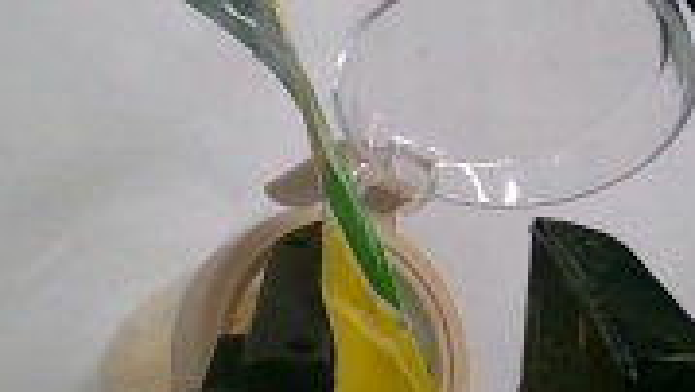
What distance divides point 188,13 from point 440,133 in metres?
0.148

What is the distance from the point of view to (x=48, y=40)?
297mm

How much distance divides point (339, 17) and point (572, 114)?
176mm

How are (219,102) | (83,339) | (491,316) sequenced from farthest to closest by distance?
1. (491,316)
2. (219,102)
3. (83,339)

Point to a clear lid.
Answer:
[518,56]

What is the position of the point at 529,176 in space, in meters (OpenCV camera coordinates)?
(0.047, -0.005, 0.217)

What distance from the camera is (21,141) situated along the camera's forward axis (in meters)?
0.282

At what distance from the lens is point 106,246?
28.5 centimetres

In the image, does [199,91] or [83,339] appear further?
[199,91]

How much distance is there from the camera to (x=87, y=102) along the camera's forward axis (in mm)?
297

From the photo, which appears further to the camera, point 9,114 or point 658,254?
point 658,254

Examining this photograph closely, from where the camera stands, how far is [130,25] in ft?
1.029

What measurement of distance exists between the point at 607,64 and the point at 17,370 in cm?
19.3

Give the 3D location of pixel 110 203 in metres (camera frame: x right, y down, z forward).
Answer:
(-0.081, 0.003, 0.290)

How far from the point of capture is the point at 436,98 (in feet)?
0.694

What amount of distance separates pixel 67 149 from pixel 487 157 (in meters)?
0.148

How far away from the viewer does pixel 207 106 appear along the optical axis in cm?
32.0

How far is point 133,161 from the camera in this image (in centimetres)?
29.9
